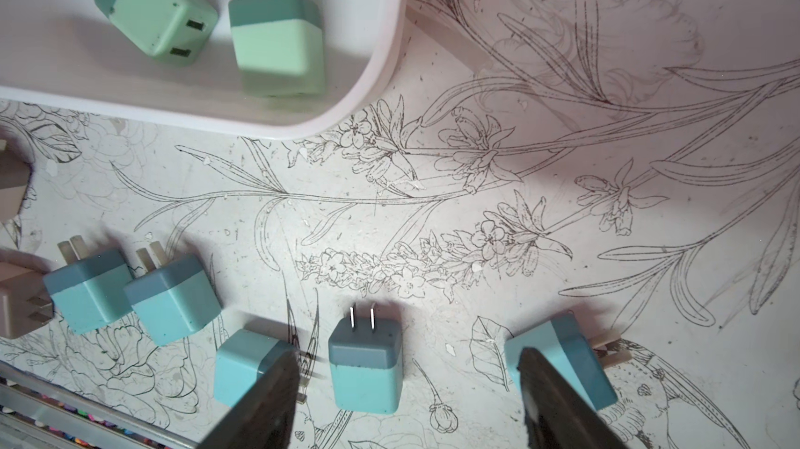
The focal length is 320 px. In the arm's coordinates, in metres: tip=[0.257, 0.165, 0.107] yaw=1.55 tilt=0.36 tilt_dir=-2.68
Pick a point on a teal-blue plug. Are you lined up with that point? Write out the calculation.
Teal-blue plug: at (558, 338)
Spot straight below the gripper: (440, 253)
Error right in the image ≈ 0.066 m
Error up in the image ≈ -0.034 m
Image right, in the arm's axes = (cos(yaw), sin(yaw)) = (cos(1.55), sin(1.55)) = (0.021, 1.000)
Image up, in the arm's axes = (-sin(yaw), cos(yaw)) = (-1.000, 0.021)
Move = error right × image right + error up × image up = 0.066 × (0.021, 1.000) + (-0.034) × (-1.000, 0.021) = (0.035, 0.065) m
New position = tip + move = (0.257, 0.165) + (0.035, 0.065) = (0.292, 0.230) m
Distance to move = √(0.035² + 0.065²) = 0.074 m
Lined up (within 0.02 m)? 0.074 ≥ 0.02, so no
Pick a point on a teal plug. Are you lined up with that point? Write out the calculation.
Teal plug: at (149, 1)
Spot straight below the gripper: (440, 253)
Error right in the image ≈ -0.156 m
Error up in the image ≈ 0.132 m
Image right, in the arm's axes = (cos(yaw), sin(yaw)) = (cos(1.55), sin(1.55)) = (0.021, 1.000)
Image up, in the arm's axes = (-sin(yaw), cos(yaw)) = (-1.000, 0.021)
Move = error right × image right + error up × image up = -0.156 × (0.021, 1.000) + 0.132 × (-1.000, 0.021) = (-0.135, -0.153) m
New position = tip + move = (0.257, 0.165) + (-0.135, -0.153) = (0.122, 0.012) m
Distance to move = √((-0.135)² + (-0.153)²) = 0.204 m
Lined up (within 0.02 m)? 0.204 ≥ 0.02, so no
